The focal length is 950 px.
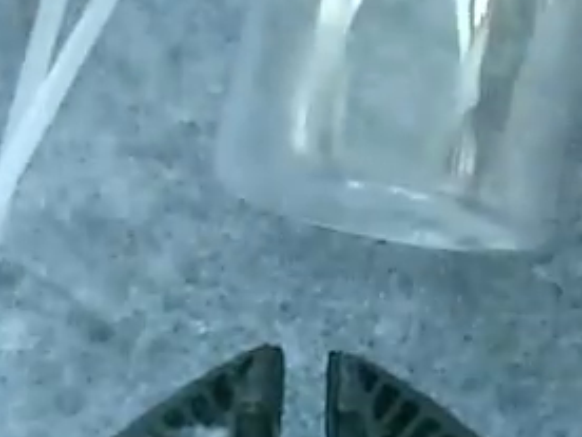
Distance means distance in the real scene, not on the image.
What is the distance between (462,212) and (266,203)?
28 mm

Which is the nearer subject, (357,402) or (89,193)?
(357,402)

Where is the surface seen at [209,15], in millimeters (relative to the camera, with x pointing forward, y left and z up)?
(139, 12, 30)

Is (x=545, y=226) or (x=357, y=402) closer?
(x=357, y=402)

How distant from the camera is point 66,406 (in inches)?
5.27

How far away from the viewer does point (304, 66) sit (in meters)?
0.135

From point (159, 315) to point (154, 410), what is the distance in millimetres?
27

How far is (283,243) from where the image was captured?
0.447 feet

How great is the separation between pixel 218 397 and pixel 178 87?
0.048 metres

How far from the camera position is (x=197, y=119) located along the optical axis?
13.8cm

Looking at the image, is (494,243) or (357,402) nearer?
(357,402)

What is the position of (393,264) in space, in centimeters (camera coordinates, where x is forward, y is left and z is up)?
(13.6, -1.5, -0.7)

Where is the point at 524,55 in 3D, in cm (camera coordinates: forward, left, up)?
(13.5, -3.4, 2.4)

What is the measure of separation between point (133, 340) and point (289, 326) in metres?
0.022

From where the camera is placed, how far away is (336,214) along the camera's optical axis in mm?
136

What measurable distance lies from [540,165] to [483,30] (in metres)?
0.021

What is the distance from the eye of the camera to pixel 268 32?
0.138 m

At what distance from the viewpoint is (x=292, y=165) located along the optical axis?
0.443ft

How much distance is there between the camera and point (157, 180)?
0.449ft

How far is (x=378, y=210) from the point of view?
0.442ft

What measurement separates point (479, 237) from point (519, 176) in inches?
0.42
